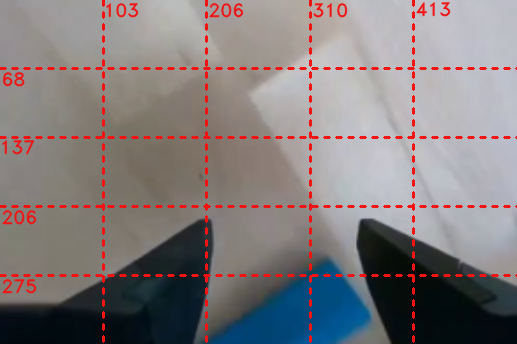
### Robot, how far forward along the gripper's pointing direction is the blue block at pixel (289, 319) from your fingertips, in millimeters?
16 millimeters

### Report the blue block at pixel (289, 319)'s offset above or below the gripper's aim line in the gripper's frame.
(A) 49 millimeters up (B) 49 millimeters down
B

